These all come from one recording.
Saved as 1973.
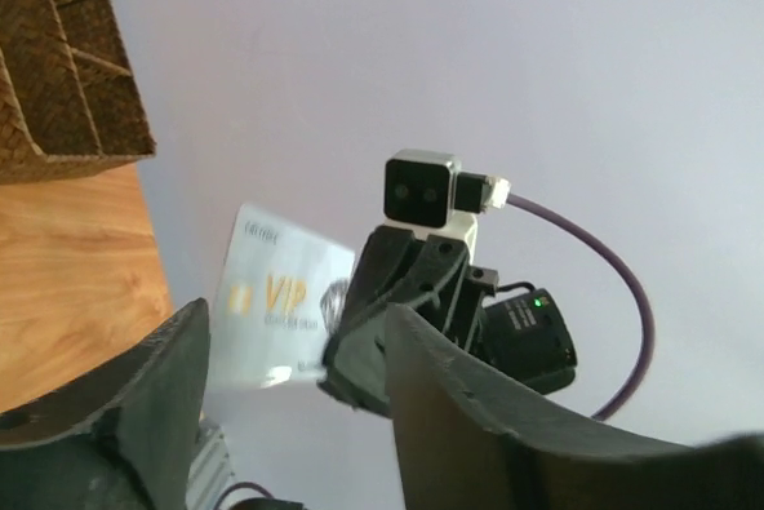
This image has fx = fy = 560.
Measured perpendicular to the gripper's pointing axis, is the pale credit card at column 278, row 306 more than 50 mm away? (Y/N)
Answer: N.
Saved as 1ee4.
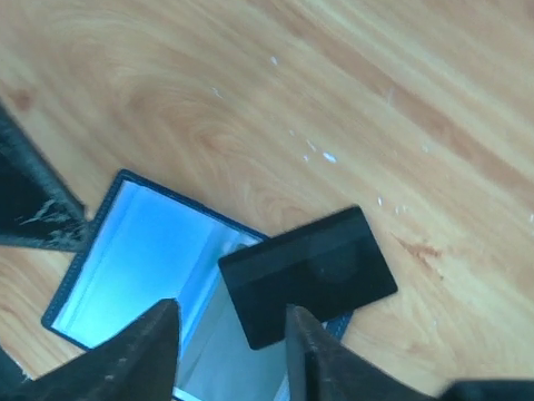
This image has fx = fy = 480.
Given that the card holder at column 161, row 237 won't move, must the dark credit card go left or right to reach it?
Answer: Left.
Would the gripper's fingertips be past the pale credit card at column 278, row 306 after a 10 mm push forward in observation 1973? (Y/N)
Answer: N.
